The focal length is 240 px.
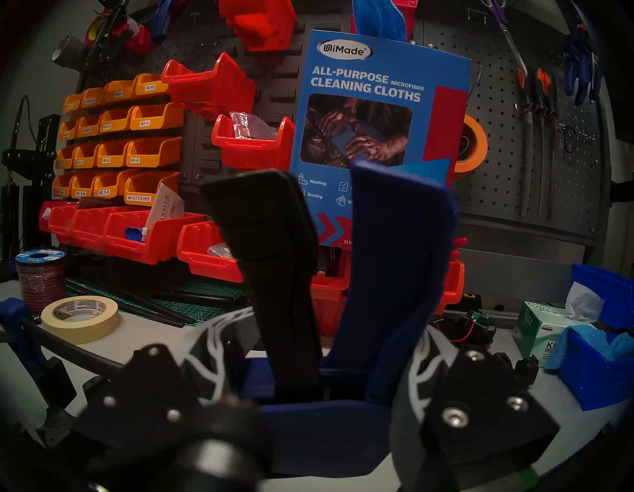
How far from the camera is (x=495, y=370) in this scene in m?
0.06

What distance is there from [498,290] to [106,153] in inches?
34.43

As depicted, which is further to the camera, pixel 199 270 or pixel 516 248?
pixel 516 248

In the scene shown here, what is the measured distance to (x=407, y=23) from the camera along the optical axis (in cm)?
30.9

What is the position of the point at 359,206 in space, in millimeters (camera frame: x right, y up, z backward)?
(13, 10, -65)

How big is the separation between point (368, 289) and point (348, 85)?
0.25 meters

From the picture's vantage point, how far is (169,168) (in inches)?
20.07

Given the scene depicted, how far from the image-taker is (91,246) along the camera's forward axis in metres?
0.37

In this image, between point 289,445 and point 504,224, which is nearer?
point 289,445

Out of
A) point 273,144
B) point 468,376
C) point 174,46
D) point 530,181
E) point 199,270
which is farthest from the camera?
point 174,46

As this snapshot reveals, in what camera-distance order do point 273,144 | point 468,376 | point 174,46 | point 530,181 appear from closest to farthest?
point 468,376 < point 273,144 < point 530,181 < point 174,46

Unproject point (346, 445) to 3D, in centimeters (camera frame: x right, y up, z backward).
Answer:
(1.3, -7.8, -8.4)

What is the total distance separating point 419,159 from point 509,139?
32.4 cm

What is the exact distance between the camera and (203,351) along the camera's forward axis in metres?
0.08

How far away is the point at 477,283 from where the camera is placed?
0.42m

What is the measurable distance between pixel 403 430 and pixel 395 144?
9.87 inches

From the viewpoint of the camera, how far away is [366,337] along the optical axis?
7.6 cm

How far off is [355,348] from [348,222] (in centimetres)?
20.0

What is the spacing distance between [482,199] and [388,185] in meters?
0.48

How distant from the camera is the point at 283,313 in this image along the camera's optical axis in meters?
0.07

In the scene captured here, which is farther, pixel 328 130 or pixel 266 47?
pixel 266 47

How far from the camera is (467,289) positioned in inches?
16.62

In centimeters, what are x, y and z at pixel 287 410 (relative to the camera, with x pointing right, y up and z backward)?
(-0.9, -5.7, -7.8)
